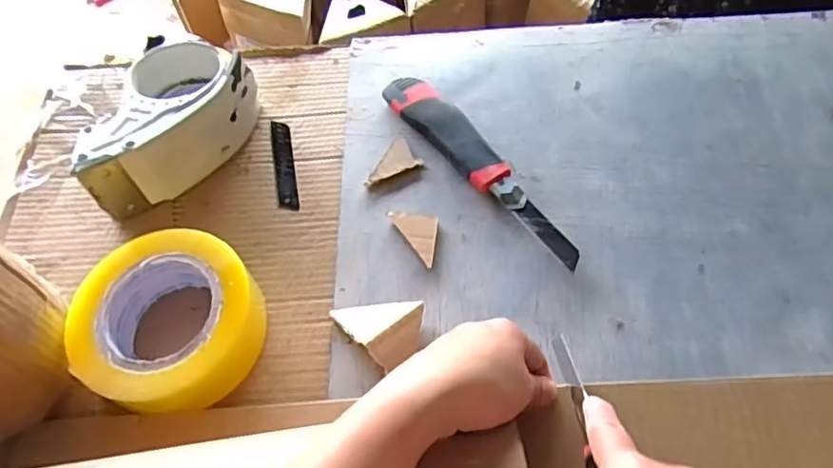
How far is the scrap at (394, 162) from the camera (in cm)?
51.0
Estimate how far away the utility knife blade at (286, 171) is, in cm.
52.5
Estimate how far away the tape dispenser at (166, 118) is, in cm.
51.7
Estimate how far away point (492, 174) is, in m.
0.488
